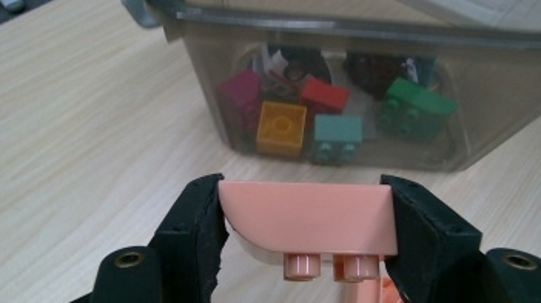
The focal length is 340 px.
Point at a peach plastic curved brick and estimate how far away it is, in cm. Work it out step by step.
Location: (296, 219)
Endpoints: (226, 216), (394, 220)
Size in pixels = √((394 − 226)² + (220 − 216)²) = 168 px
True size ≈ 4.3 cm
Depth = focal length × true size ÷ size in pixels = 340 × 4.3 ÷ 168 = 8.7 cm
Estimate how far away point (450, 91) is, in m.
0.17
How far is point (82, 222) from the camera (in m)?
0.23
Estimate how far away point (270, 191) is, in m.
0.09
